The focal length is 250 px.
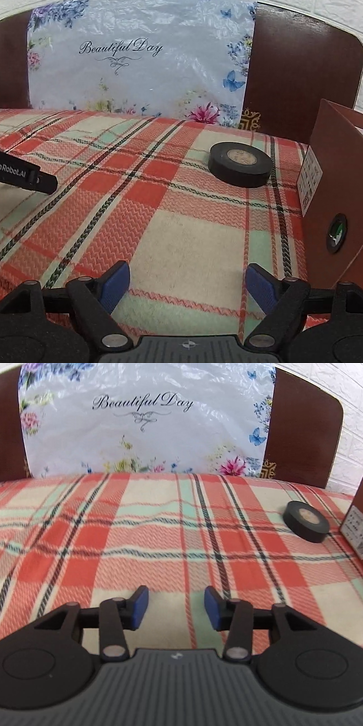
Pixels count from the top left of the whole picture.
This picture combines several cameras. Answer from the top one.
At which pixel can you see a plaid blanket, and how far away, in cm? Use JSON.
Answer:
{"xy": [154, 212], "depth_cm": 20.1}

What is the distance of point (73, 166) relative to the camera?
0.25 m

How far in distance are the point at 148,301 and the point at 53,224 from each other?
0.10 metres

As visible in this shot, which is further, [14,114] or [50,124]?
[14,114]

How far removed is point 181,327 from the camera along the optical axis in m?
0.12

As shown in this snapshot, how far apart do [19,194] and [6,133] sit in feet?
0.66

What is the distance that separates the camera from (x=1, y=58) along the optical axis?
0.44 meters

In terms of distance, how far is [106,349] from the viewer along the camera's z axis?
0.160 ft

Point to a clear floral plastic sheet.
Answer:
[137, 71]

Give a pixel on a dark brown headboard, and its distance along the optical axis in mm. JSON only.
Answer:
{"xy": [306, 77], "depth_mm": 359}

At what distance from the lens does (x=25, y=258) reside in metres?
0.14

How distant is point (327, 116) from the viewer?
0.615ft

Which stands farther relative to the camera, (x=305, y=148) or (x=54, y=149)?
(x=305, y=148)

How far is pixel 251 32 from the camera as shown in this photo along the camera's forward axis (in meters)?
0.35

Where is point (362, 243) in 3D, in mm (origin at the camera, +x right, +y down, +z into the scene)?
(89, 28, 97)

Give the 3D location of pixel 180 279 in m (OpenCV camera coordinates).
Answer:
(-0.001, 0.060, 0.147)

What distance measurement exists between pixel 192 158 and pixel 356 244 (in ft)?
0.70

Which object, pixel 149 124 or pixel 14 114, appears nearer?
pixel 149 124

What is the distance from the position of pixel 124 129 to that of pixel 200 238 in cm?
22.8

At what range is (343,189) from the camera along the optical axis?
134 mm
